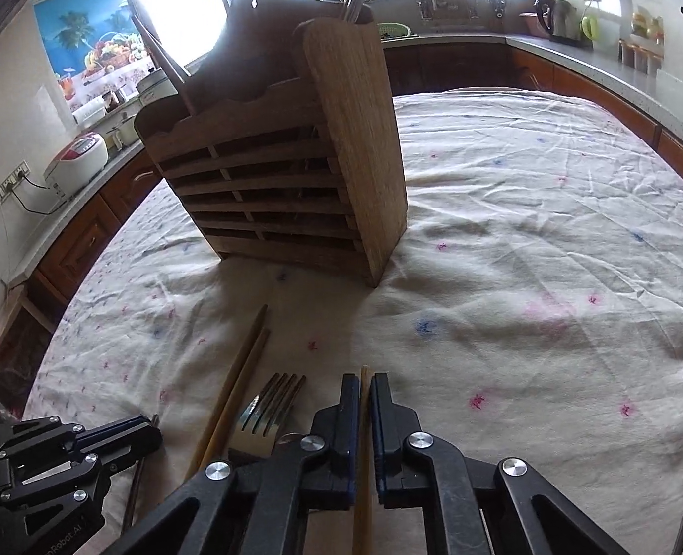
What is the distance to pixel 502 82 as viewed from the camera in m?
0.918

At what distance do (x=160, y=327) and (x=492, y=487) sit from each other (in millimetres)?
230

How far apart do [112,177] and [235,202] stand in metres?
1.107

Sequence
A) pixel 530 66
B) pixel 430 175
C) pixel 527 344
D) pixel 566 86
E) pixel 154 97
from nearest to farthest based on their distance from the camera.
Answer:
pixel 527 344 → pixel 430 175 → pixel 566 86 → pixel 530 66 → pixel 154 97

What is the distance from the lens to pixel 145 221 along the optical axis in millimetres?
371

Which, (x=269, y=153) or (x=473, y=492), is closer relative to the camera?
(x=473, y=492)

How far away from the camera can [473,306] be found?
14.4 centimetres

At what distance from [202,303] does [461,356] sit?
0.566ft

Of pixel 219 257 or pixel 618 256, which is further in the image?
pixel 219 257

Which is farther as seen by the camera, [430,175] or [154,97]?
[154,97]

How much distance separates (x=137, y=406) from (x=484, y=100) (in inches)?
19.77

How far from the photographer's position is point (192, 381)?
16.0 centimetres

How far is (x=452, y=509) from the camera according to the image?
1.81 inches

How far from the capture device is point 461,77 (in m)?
0.962

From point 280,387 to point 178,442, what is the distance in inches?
2.83

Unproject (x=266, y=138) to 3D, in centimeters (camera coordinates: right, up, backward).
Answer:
(-3.4, 6.2, -12.4)

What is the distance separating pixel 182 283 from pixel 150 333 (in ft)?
0.163

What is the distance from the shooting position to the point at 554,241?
15.5 centimetres

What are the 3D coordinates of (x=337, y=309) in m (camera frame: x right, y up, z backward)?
(-0.002, -0.017, -0.167)

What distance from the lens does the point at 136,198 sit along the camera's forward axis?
98.5 cm

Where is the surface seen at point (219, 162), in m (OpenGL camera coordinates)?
(-0.066, 0.063, -0.147)

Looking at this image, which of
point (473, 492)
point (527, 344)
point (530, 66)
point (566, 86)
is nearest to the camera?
point (473, 492)

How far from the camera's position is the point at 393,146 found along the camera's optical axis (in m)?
0.154
